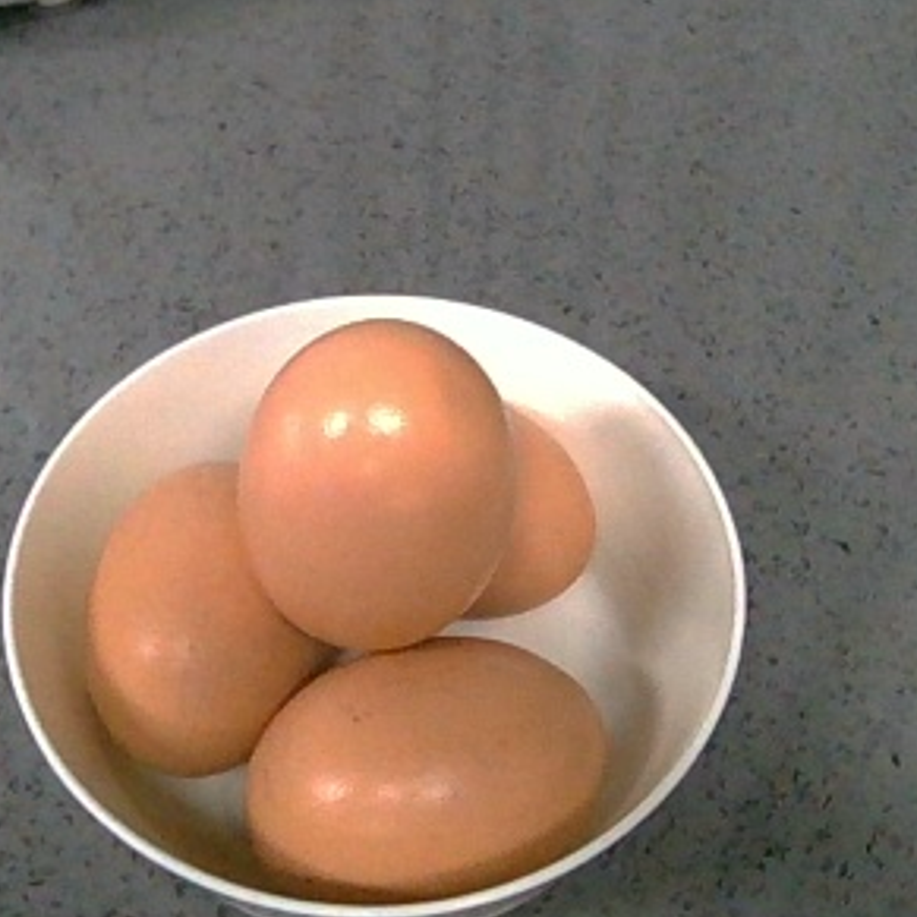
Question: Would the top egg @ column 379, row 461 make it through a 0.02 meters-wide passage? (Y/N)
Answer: N

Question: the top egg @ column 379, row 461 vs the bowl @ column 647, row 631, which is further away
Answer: Farther: the bowl

